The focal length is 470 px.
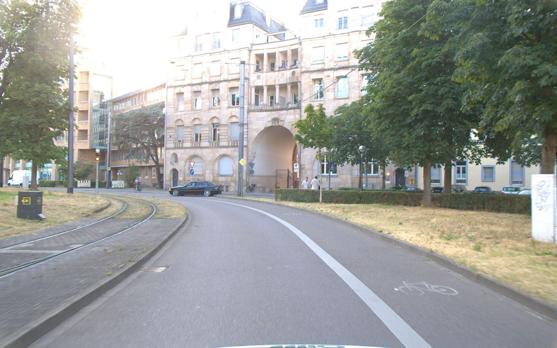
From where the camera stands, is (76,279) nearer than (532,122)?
Yes

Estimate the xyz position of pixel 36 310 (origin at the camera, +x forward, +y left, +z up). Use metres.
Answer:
(6.05, 3.18, -1.72)

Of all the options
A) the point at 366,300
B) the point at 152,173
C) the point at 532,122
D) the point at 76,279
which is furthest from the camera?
the point at 152,173

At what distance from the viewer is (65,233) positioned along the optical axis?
49.4 feet

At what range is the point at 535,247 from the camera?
10688 millimetres

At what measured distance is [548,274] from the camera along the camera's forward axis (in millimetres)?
7584

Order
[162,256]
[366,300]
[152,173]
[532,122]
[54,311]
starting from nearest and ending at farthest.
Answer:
[54,311]
[366,300]
[162,256]
[532,122]
[152,173]

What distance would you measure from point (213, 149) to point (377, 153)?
3099cm

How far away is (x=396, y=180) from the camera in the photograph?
4910 cm

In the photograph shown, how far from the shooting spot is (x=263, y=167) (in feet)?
199

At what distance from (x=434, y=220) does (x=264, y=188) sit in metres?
43.1

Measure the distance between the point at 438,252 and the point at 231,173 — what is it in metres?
50.1

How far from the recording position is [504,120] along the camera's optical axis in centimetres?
1504

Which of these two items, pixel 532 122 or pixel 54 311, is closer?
pixel 54 311

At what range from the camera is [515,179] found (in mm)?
43863

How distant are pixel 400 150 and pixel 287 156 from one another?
146 feet

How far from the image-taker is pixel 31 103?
107 feet

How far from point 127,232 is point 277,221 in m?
7.34

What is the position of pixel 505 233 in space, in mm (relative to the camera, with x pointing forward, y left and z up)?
(13388, -6350, -1683)

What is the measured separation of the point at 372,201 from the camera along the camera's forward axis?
26.1m

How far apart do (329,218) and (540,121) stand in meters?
10.2

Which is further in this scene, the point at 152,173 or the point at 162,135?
the point at 152,173

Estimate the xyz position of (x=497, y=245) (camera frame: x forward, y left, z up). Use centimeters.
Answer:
(1099, -502, -167)
